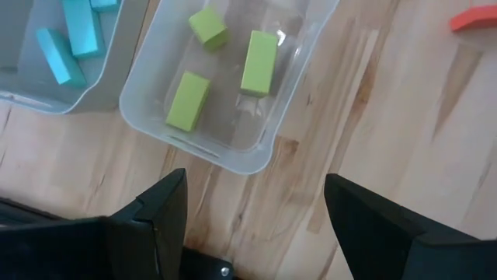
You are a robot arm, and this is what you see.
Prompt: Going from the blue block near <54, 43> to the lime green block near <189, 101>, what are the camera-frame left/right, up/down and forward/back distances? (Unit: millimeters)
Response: right by 138, then down by 58, then forward by 15

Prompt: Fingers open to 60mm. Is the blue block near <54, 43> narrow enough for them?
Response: Yep.

